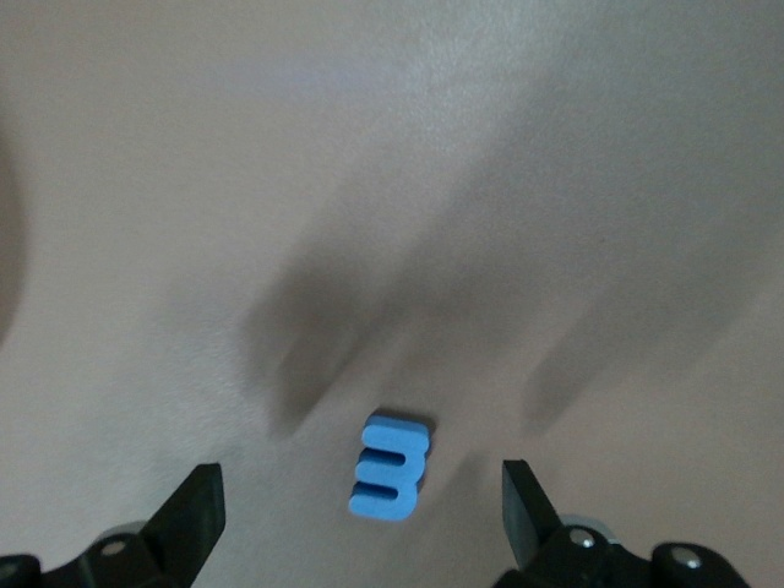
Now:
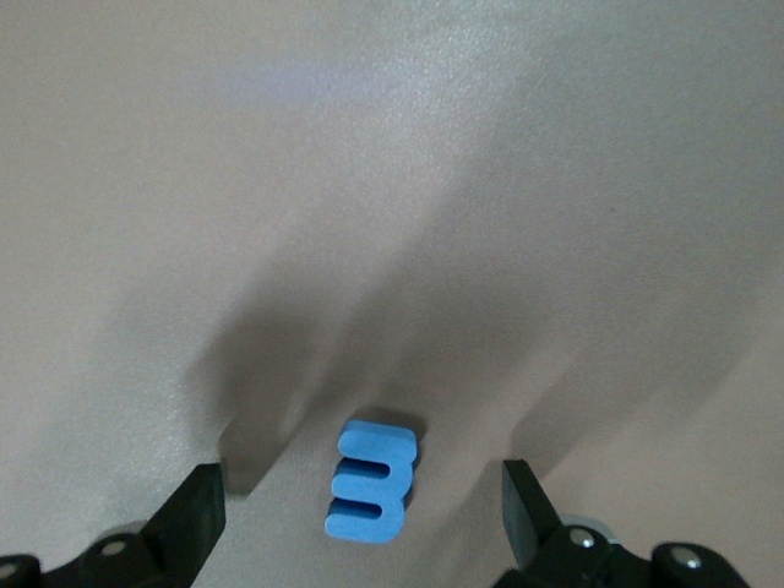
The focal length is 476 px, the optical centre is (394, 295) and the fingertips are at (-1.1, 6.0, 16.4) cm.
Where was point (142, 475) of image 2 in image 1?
[183, 450]
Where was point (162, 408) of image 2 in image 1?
[203, 388]
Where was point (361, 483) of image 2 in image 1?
[381, 469]
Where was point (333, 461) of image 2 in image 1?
[357, 450]
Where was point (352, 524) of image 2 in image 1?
[372, 504]
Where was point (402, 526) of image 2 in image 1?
[415, 506]
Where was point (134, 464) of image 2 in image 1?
[175, 440]
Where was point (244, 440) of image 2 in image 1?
[278, 425]
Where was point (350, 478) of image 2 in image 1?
[371, 465]
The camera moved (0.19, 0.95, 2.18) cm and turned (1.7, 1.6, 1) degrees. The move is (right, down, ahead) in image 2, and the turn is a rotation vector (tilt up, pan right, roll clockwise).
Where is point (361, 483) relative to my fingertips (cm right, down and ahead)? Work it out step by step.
In image 1: (381, 469)
Lens distortion: small
With the camera's turn undone = (381, 469) rotated by (-1.7, -1.6, -1) degrees = (371, 486)
Parallax in x = 371 - 361 = 10 px
Pixels from centre = 371 - 394 = -23 px
Depth = (focal length × move right - pixels from centre × move ahead) / parallax = (476 × 0.19 - (-23) × 2.18) / 10 = (90.44 - (-50.14)) / 10 = 140.58 / 10 = 14.1 cm
Right of the camera = (x - centre x) × depth / focal length = (361 - 394) × 14.1 / 476 = -1.0 cm
Down from the camera = (y - centre y) × depth / focal length = (483 - 295) × 14.1 / 476 = 5.6 cm
Offset = (right, down, depth) - fingertips = (-1.0, 5.6, 14.1) - (-1.1, 6.0, 16.4) = (0.1, -0.4, -2.3) cm
Would closing now pinch that exact spot? yes
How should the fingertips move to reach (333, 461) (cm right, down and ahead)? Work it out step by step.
In image 1: (357, 450)
Lens distortion: small
With the camera's turn undone = (357, 450) rotated by (-1.7, -1.6, -1) degrees = (346, 467)
Parallax in x = 346 - 333 = 13 px
Pixels from centre = 346 - 394 = -48 px
Depth = (focal length × move right - pixels from centre × move ahead) / parallax = (476 × 0.19 - (-48) × 2.18) / 13 = (90.44 - (-104.64)) / 13 = 195.08 / 13 = 15.0 cm
Right of the camera = (x - centre x) × depth / focal length = (333 - 394) × 15.0 / 476 = -1.9 cm
Down from the camera = (y - centre y) × depth / focal length = (461 - 295) × 15.0 / 476 = 5.2 cm
Offset = (right, down, depth) - fingertips = (-1.9, 5.2, 15.0) - (-1.1, 6.0, 16.4) = (-0.8, -0.8, -1.4) cm
Would closing now pinch that exact spot? yes
